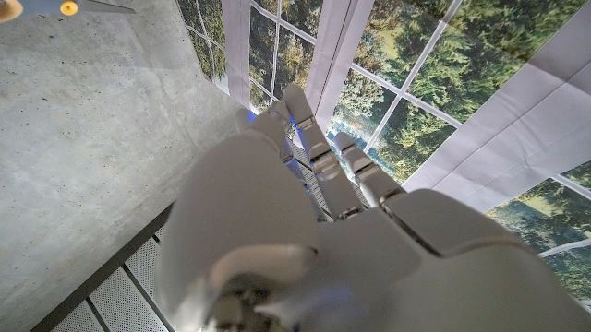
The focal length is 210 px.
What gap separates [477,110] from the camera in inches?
13.51

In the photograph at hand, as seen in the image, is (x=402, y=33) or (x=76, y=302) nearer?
(x=402, y=33)

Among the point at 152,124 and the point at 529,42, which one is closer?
the point at 529,42

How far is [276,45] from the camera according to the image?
54.9 centimetres

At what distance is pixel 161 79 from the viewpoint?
964mm

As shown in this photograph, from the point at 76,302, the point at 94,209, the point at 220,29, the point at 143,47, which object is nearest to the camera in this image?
the point at 220,29

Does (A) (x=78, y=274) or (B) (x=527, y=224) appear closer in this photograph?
(B) (x=527, y=224)

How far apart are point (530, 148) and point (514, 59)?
5.45 inches

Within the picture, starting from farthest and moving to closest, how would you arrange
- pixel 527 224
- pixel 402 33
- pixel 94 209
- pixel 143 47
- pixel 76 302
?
pixel 76 302, pixel 94 209, pixel 143 47, pixel 527 224, pixel 402 33

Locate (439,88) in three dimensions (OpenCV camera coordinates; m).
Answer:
(0.259, -0.133, 0.359)

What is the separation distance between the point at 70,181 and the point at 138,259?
0.591 m

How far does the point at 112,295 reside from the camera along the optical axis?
3.770 ft

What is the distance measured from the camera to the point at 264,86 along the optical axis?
665 millimetres

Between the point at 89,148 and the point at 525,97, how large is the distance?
51.74 inches

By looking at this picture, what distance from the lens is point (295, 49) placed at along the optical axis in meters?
0.515

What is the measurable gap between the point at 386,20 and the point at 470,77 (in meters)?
0.159

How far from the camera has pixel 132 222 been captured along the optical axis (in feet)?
4.045

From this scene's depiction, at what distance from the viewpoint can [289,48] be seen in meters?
0.524

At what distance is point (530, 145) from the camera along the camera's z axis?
1.076 ft

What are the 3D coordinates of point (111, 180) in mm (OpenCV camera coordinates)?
(-878, 43, 1007)

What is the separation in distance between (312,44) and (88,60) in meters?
0.816

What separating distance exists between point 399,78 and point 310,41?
0.701 ft

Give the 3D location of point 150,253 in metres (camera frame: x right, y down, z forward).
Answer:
(-0.865, 0.467, 1.266)
